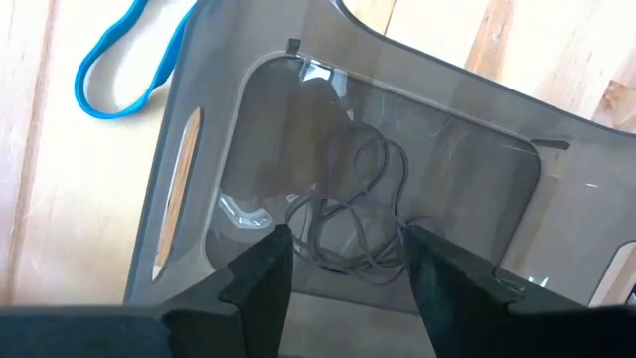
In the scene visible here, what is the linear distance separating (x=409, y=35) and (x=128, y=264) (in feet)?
0.604

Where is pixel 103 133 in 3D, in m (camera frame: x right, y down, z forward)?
(-0.100, -0.022, 0.147)

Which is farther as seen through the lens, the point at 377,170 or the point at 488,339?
the point at 377,170

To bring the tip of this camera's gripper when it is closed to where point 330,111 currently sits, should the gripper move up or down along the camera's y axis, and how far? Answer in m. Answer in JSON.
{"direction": "up", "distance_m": 0.055}

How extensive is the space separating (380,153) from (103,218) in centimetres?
14.3

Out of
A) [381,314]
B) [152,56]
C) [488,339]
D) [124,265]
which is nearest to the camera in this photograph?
[488,339]

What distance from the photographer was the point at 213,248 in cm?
17.1

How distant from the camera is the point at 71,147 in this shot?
0.146 m

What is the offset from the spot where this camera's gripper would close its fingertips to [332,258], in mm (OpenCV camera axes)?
(-4, 24, 74)

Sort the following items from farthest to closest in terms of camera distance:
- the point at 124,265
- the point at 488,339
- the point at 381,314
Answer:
the point at 381,314 > the point at 124,265 > the point at 488,339

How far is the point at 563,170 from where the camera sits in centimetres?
19.7

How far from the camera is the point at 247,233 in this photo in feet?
0.564

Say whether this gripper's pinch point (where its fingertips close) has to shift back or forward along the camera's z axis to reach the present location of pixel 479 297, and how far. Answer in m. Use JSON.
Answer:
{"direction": "back", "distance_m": 0.045}

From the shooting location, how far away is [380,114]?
167 millimetres

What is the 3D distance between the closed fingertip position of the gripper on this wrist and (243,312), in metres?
0.056

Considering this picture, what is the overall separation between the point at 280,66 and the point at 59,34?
0.093 metres

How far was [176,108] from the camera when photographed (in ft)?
0.488

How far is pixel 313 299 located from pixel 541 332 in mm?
152

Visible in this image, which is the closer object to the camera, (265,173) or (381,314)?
(265,173)

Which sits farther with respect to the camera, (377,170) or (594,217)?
(594,217)

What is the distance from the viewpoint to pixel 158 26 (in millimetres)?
140

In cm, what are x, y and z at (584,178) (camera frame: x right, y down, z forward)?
(16.7, -0.2, 20.1)

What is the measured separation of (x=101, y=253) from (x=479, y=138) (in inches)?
8.26

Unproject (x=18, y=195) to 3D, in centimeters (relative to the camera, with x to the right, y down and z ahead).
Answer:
(-14.0, 0.6, 14.8)

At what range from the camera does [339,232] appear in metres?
0.181

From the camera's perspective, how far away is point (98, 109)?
14.4cm

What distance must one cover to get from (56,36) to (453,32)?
7.17 inches
